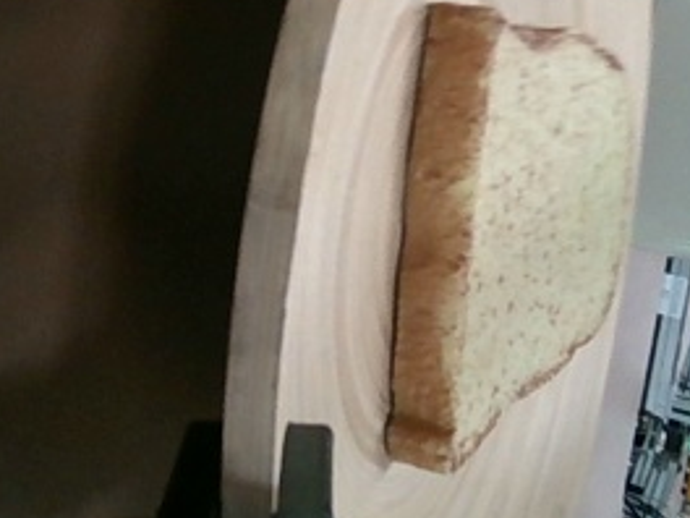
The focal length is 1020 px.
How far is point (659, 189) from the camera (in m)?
0.586
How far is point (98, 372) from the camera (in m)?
0.170
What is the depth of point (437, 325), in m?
0.237
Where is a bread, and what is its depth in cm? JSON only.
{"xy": [516, 173], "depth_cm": 25.0}
